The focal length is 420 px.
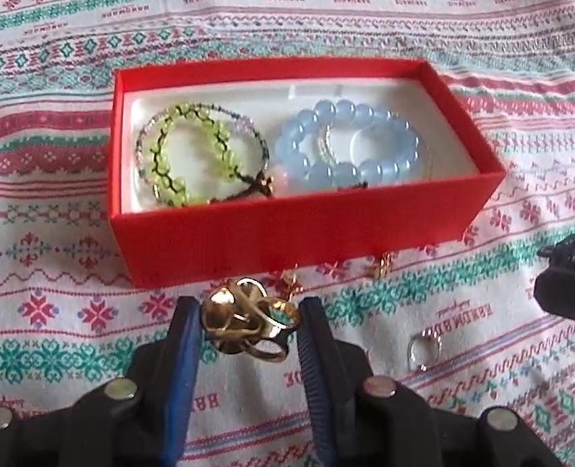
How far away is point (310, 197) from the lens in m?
0.15

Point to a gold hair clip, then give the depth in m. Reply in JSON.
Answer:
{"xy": [248, 327], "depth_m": 0.118}

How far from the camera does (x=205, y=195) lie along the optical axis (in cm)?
17.1

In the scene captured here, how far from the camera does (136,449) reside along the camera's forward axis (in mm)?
65

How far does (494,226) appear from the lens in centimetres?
22.8

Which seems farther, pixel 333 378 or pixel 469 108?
pixel 469 108

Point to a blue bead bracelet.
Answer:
(346, 146)

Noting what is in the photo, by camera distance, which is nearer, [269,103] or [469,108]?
[269,103]

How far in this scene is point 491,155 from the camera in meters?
0.19

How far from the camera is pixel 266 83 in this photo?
0.21 metres

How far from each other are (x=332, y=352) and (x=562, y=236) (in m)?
0.22

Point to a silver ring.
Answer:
[423, 347]

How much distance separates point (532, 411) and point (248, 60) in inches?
9.01

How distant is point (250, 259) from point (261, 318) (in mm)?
67

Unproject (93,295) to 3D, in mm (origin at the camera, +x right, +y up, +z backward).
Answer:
(-88, -29, -174)

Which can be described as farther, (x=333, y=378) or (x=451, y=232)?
(x=451, y=232)

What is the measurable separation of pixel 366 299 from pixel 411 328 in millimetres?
26

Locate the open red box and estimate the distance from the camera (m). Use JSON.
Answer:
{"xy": [298, 231], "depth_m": 0.172}

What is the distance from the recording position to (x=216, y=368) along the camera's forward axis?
0.540ft

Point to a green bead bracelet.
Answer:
(197, 153)

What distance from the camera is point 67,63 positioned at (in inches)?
9.25

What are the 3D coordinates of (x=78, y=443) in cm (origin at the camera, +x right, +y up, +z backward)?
(-3.5, -3.8, -6.0)
